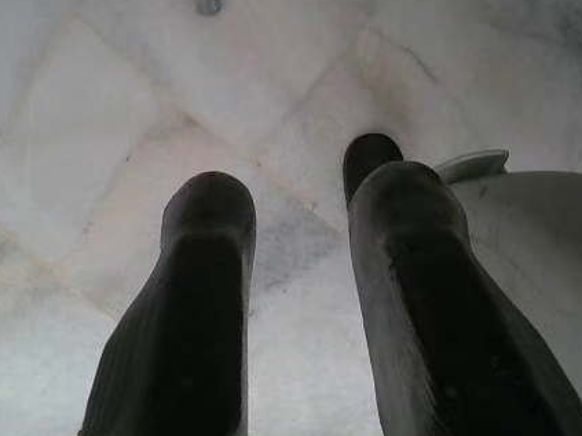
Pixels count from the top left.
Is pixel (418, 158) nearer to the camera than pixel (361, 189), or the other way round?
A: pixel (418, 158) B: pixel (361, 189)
B
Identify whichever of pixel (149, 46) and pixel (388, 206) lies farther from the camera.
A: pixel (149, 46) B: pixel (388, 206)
A
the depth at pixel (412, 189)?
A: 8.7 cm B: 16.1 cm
A
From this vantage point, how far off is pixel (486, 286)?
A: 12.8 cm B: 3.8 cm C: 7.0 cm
C
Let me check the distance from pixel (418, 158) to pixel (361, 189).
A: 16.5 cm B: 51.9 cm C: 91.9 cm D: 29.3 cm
B
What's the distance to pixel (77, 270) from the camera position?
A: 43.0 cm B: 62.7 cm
B
